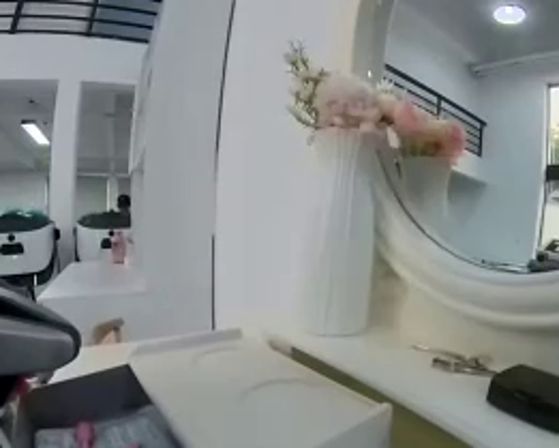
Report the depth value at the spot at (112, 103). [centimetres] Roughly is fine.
324

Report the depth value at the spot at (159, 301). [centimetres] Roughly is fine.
114

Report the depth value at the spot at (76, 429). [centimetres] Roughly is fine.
27

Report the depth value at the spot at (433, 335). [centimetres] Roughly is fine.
32

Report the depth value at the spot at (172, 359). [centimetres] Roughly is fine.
32

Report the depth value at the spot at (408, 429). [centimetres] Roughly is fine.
21

